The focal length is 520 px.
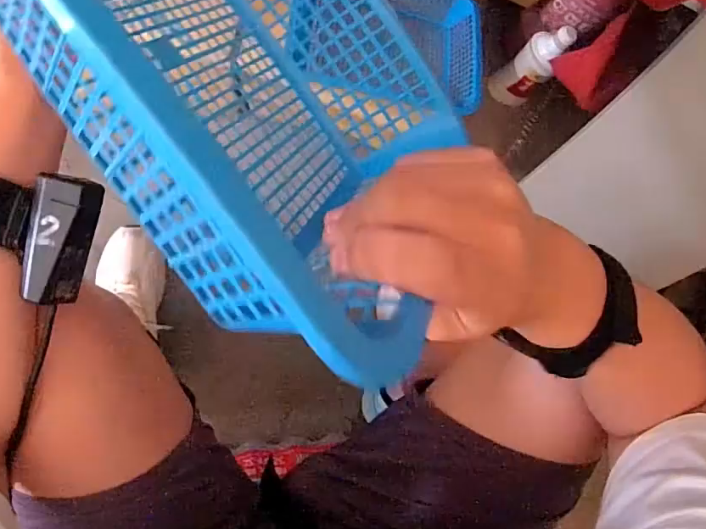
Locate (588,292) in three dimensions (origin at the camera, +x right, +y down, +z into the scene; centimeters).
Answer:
(12.9, 1.7, 26.1)

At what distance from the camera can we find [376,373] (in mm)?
142

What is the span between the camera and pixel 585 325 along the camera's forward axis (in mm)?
266

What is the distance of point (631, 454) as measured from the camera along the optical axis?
31.1cm

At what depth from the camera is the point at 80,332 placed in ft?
0.965

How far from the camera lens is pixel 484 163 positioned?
21.3 cm

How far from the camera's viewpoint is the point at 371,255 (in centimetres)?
17.5

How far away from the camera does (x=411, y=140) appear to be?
30.3 centimetres

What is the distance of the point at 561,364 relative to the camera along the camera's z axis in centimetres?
28.4

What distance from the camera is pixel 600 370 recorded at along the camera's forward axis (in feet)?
1.109
